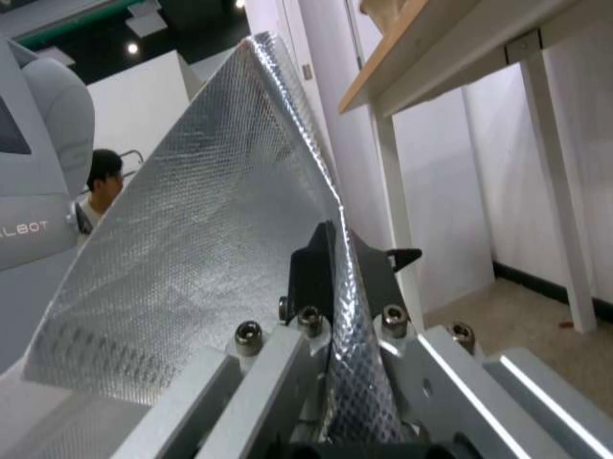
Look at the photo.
d_depth(the spot at (237,24), the spot at (403,128)) ... 3.76 metres
the bag at pixel (211,243)-the spot at (484,187) closer to camera ... the bag at pixel (211,243)
sensor-to-spot at (478,281) distance ... 1.37 metres
the spot at (133,299) z-depth ... 0.16 metres
camera range to the spot at (450,296) ... 1.37 metres
depth to the spot at (128,239) ... 0.15 metres
dist the bag at pixel (211,243) to the spot at (450,296) ... 1.40 metres
